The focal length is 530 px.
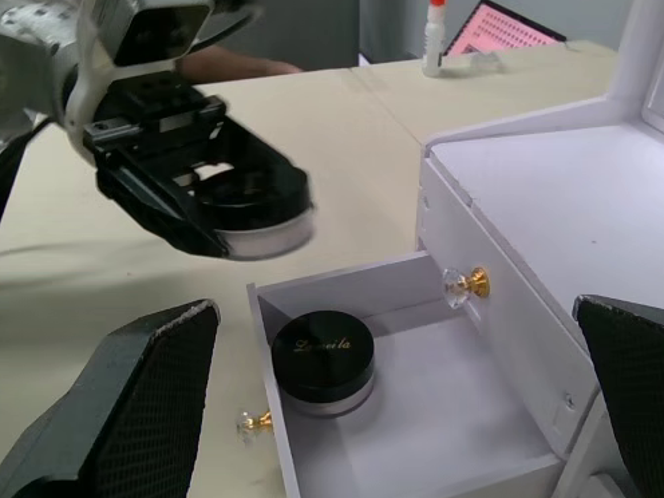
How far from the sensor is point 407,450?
0.260 metres

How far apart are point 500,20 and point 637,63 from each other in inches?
39.29

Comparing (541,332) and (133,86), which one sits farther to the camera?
(133,86)

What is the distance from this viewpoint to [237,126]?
0.274m

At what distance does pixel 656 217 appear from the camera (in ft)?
0.697

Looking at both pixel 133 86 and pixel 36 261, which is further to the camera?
pixel 36 261

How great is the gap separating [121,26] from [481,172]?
165 mm

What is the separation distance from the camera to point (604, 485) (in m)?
0.178

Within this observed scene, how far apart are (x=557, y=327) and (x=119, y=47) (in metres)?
0.202

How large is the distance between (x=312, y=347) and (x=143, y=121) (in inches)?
5.25

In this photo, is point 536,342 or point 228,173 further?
point 228,173

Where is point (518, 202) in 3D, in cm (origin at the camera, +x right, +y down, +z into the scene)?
(8.1, -2.0, 22.5)

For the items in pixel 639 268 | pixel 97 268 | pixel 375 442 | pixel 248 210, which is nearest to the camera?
pixel 639 268

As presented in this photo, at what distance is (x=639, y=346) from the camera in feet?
0.265

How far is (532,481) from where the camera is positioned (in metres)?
0.198

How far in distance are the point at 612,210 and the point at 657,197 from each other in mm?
26

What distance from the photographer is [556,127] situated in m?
0.283

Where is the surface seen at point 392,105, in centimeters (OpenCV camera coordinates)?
(7.2, -17.0, 62.5)

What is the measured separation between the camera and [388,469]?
0.253 m

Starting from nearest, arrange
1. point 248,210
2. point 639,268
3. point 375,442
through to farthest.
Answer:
point 639,268, point 248,210, point 375,442

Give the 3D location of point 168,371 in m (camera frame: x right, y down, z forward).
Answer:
(-0.023, 0.017, 0.076)

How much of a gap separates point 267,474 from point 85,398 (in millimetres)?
215

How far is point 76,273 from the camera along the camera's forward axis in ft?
1.270
